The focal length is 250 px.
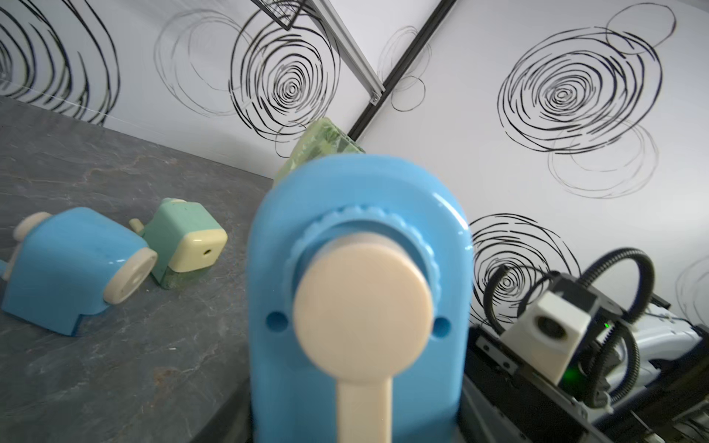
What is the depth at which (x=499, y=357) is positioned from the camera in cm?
22.0

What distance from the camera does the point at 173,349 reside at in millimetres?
250

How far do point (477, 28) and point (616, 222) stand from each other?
640mm

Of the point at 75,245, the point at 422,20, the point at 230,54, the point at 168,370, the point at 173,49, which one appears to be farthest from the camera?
the point at 422,20

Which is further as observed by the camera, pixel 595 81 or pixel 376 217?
pixel 595 81

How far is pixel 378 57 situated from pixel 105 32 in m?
0.653

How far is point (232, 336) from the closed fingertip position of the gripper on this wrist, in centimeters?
26.5

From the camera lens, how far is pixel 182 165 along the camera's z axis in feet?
1.647

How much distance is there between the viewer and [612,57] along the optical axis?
2.023 feet

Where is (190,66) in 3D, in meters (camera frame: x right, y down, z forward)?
(-0.321, -0.292, 0.489)

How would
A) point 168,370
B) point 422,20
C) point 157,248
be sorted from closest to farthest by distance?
point 168,370, point 157,248, point 422,20

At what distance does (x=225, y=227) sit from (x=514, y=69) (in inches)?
33.81

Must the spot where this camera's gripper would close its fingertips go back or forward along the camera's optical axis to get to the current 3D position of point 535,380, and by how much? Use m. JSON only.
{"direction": "forward", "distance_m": 0.095}

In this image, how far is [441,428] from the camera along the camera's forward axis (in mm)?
64

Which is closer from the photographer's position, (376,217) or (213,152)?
(376,217)

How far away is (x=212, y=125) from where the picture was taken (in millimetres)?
588

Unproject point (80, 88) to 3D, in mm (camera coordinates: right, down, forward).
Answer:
(-450, -211, 409)

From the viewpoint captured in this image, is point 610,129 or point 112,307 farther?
point 610,129

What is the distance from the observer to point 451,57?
799 mm

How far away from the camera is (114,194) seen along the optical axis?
34.1cm

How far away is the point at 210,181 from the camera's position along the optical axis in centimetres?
52.7

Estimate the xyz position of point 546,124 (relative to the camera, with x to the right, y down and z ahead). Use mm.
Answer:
(527, -251, 670)

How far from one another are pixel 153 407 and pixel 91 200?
259mm

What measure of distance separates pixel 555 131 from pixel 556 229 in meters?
0.244

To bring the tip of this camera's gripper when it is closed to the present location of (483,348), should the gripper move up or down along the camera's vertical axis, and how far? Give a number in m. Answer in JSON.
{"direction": "down", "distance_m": 0.059}

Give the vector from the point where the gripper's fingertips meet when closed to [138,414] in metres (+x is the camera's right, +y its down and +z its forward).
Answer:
(-0.173, 0.094, 0.105)

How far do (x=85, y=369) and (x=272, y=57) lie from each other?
611mm
